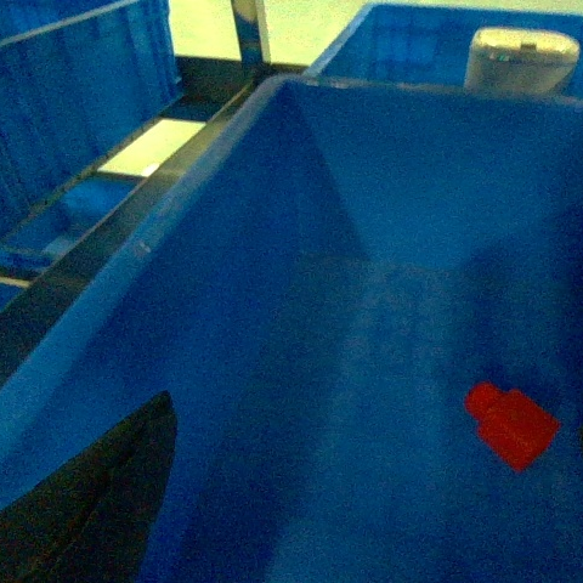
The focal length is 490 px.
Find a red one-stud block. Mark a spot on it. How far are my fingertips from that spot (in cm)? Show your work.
Where the fingertips would meet: pixel (378, 409), depth ≈ 10.1 cm
Red one-stud block: pixel (518, 430), depth ≈ 30.9 cm
Ahead = object depth − fingertip depth = 30.9 − 10.1 = 20.8 cm
Right of the fingertips ≈ 10.8 cm
Down from the fingertips ≈ 6.2 cm
Straight-line distance = √(ahead² + right² + down²) = √(20.8² + 10.8² + 6.2²) = 24.2 cm
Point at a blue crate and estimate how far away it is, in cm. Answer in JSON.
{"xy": [394, 43], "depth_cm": 73.3}
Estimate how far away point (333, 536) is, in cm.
29.5
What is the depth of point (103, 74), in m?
0.649
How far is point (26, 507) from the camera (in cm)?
6.7
